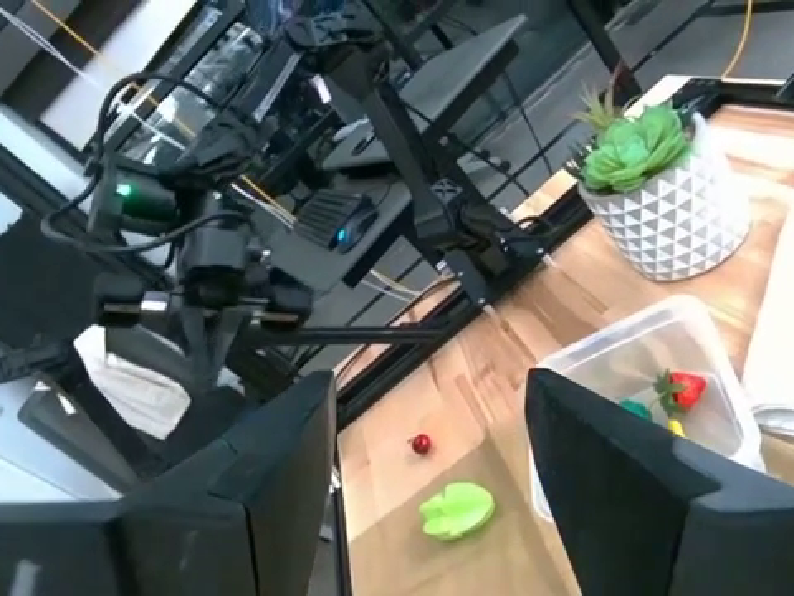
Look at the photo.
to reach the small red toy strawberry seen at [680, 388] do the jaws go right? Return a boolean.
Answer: true
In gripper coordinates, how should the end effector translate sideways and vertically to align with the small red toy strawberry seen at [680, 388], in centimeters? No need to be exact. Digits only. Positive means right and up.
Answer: 23, -17
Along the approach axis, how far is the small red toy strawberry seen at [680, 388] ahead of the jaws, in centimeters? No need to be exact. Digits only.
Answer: 29
